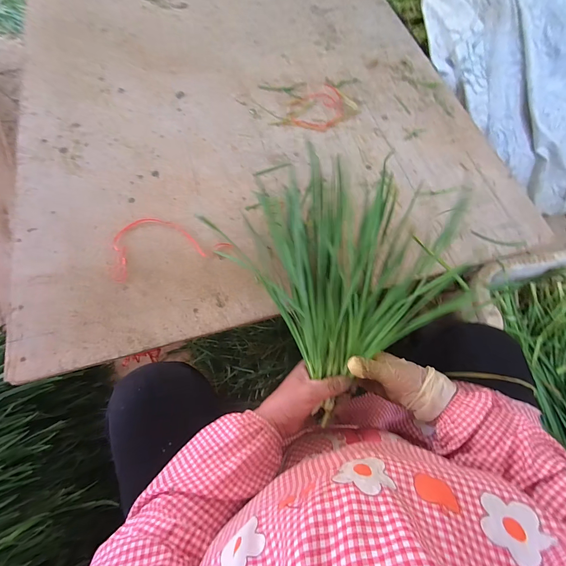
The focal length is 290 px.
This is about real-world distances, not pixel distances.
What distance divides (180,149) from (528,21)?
0.853 meters

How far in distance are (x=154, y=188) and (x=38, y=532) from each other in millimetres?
574

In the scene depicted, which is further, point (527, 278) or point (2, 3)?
point (2, 3)

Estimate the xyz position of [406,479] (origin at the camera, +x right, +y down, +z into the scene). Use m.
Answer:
(0.097, 0.154, 0.230)

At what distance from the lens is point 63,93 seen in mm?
599

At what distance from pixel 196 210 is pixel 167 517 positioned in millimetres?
424

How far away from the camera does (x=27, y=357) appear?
413mm

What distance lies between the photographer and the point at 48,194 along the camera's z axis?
0.503 m

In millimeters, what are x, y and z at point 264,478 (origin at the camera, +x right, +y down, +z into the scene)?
(-21, 215, 324)

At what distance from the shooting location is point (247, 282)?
473mm

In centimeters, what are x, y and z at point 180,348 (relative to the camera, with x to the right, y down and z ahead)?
(-27.9, 17.8, 80.1)

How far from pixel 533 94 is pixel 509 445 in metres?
0.918

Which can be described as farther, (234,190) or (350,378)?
(234,190)

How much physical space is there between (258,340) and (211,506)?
17.91 inches

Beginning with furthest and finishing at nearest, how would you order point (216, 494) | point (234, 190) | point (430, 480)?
1. point (234, 190)
2. point (216, 494)
3. point (430, 480)

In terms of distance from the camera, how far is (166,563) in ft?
0.803

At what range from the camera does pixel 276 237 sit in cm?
50.6

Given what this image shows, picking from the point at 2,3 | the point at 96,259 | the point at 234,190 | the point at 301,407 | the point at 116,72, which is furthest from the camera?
the point at 2,3

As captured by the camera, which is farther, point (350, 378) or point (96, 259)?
point (96, 259)

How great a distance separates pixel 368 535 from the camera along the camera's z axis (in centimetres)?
18.1

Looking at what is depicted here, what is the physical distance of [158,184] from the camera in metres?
0.537

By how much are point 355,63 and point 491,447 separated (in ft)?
2.613

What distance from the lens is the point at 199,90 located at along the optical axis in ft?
2.069
